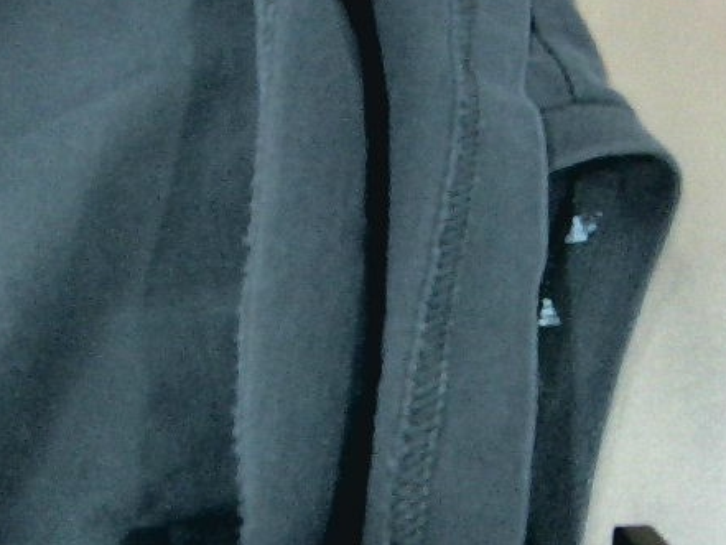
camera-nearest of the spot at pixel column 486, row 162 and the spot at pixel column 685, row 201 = the spot at pixel column 486, row 162
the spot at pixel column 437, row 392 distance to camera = 13 centimetres
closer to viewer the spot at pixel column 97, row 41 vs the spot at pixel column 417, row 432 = the spot at pixel column 417, row 432
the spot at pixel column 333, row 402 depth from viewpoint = 13 centimetres
